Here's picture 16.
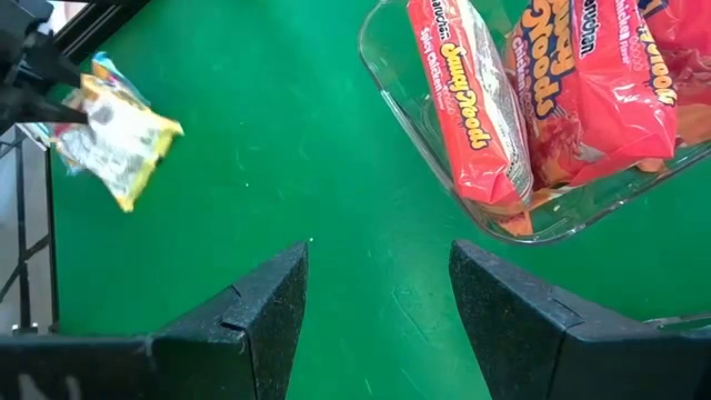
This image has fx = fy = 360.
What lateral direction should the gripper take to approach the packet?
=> Right.
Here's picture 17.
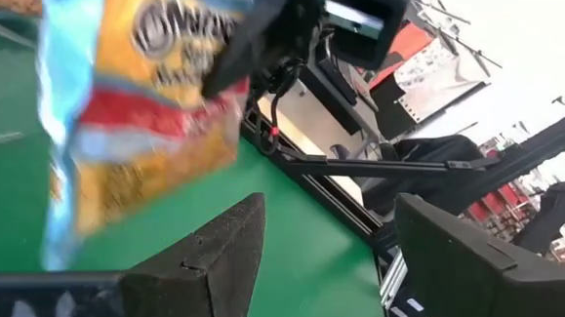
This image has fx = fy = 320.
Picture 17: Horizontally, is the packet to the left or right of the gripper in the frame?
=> Left.
